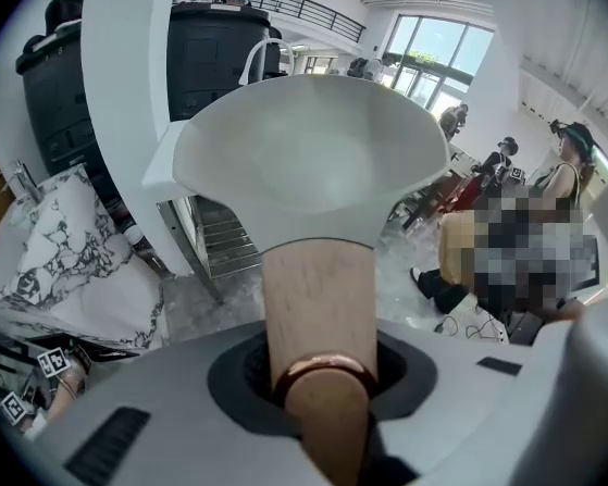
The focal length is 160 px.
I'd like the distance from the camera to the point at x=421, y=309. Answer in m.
1.138
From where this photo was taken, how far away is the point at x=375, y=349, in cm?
6.6
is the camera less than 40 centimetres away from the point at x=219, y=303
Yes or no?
no
